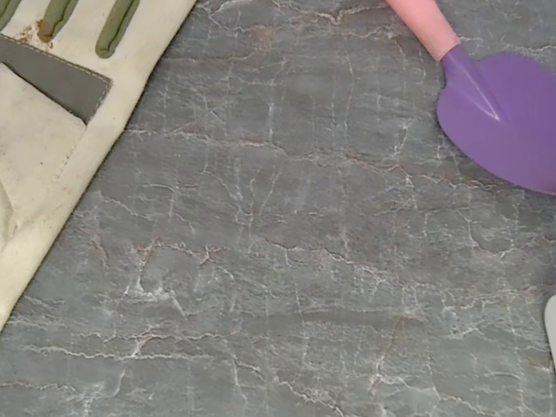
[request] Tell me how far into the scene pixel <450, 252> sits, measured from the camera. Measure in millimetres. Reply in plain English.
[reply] The camera is separated from pixel <450, 252> by 295 millimetres.
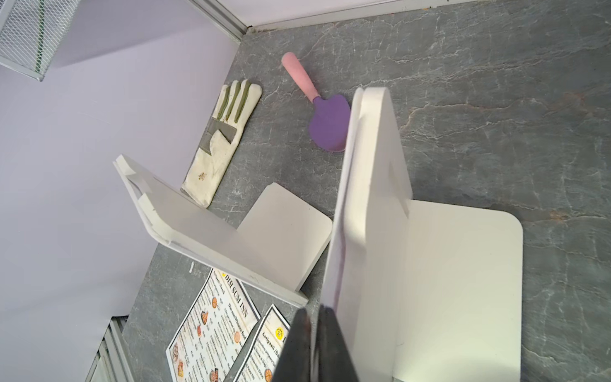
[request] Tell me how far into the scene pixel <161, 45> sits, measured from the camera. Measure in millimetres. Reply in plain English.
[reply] The camera is separated from pixel <161, 45> by 585 millimetres.
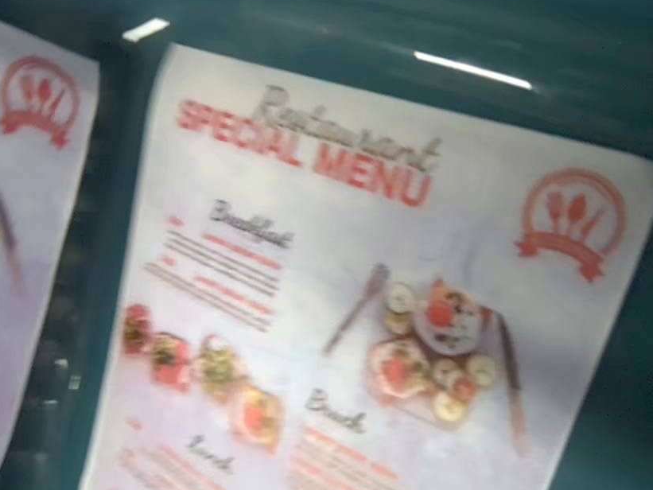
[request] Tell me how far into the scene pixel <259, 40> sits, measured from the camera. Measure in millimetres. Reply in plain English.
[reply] The camera is separated from pixel <259, 40> by 144 millimetres.
